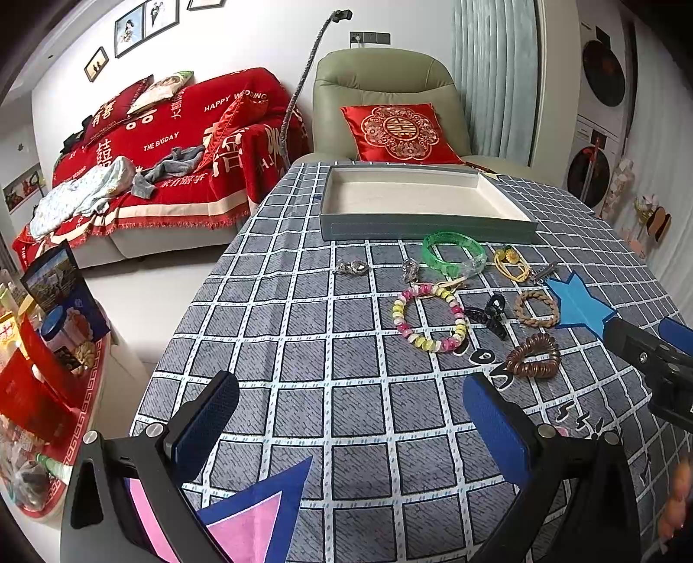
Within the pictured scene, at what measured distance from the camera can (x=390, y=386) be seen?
6.91 inches

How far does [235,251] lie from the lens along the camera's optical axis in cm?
30.7

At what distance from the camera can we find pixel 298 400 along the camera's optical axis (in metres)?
0.171

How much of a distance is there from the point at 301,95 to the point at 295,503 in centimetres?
181.8

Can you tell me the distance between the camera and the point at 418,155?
0.882 meters

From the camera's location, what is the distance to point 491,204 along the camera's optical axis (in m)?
0.400

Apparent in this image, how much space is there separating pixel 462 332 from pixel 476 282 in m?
0.080

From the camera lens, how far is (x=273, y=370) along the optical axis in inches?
7.48

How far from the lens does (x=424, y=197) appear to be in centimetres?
40.4

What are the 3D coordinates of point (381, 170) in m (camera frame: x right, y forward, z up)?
(0.057, 0.445, 0.228)

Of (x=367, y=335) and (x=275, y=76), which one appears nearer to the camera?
(x=367, y=335)

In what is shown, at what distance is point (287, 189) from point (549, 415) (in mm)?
487

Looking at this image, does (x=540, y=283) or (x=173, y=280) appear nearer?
(x=540, y=283)

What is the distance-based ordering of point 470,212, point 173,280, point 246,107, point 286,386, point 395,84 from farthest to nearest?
point 173,280 → point 395,84 → point 246,107 → point 470,212 → point 286,386

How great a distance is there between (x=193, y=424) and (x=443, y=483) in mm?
138

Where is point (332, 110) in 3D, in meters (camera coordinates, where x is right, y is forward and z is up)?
(-0.078, 1.001, 0.842)

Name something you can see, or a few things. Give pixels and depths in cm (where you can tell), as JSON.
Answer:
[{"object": "pink-yellow bead bracelet", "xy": [428, 317]}, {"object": "red-covered sofa", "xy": [173, 142], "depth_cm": 119.0}, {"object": "empty grey tray", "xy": [426, 228], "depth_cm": 29.9}]

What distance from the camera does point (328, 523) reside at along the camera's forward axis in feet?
0.358
